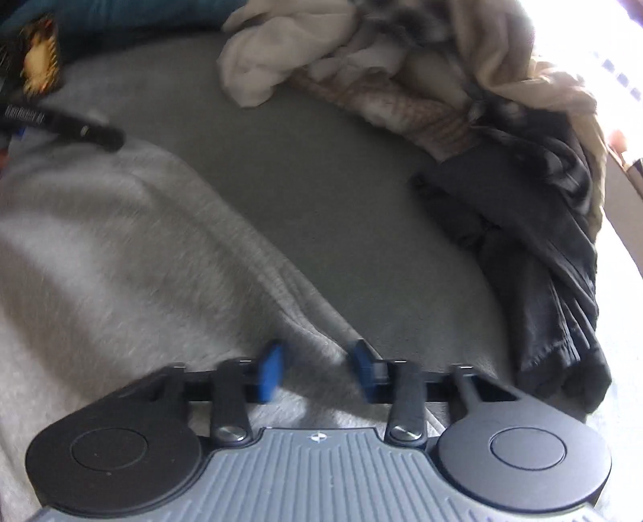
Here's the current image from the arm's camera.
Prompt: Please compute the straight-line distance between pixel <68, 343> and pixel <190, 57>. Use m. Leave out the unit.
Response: 0.407

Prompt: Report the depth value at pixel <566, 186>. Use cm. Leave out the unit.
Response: 18.7

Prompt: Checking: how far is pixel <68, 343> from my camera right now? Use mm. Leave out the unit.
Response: 106

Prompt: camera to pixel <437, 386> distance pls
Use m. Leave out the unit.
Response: 0.084

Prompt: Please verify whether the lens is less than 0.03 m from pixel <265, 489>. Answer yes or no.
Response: No.

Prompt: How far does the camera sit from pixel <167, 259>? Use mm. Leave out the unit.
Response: 147

